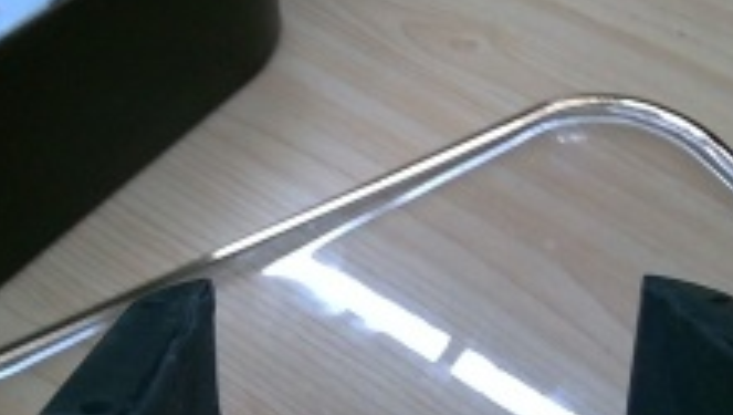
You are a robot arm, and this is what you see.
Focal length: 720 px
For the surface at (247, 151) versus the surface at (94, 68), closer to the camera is the surface at (94, 68).
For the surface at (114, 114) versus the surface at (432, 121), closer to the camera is the surface at (114, 114).
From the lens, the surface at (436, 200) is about 217 mm away.
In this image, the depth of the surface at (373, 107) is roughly 240 mm.
